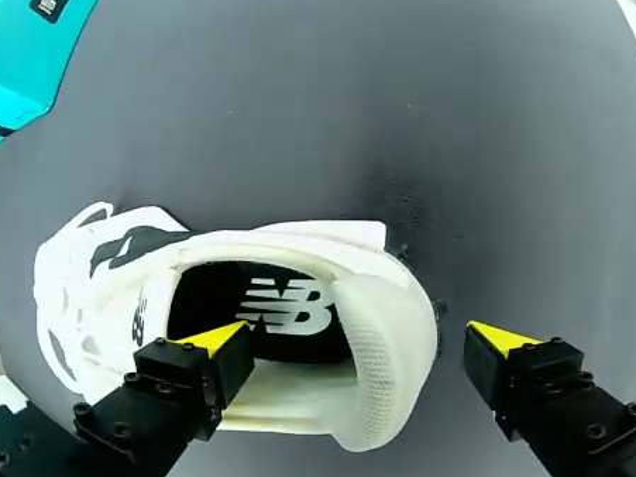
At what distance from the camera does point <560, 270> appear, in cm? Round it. Around 16 centimeters
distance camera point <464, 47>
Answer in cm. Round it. Around 17 centimeters
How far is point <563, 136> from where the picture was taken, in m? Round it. Around 0.16 meters
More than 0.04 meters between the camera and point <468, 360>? Yep
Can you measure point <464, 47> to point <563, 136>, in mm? Around 102 millimeters
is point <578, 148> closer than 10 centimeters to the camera Nope
